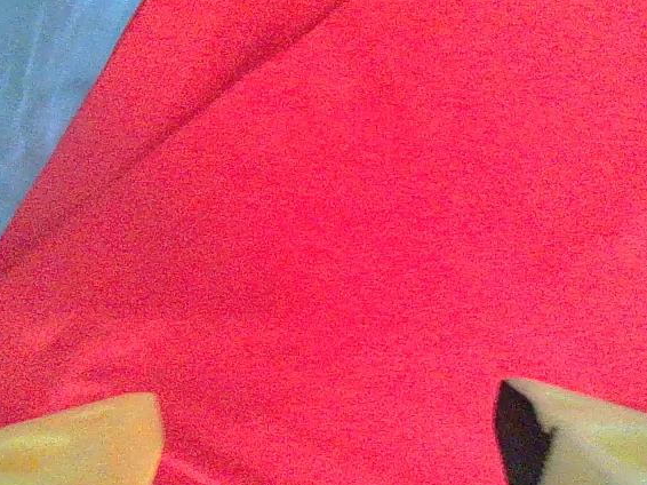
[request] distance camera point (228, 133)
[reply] 0.136 meters
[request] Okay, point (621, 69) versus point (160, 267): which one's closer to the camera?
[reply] point (160, 267)
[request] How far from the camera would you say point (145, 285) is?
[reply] 0.140 meters
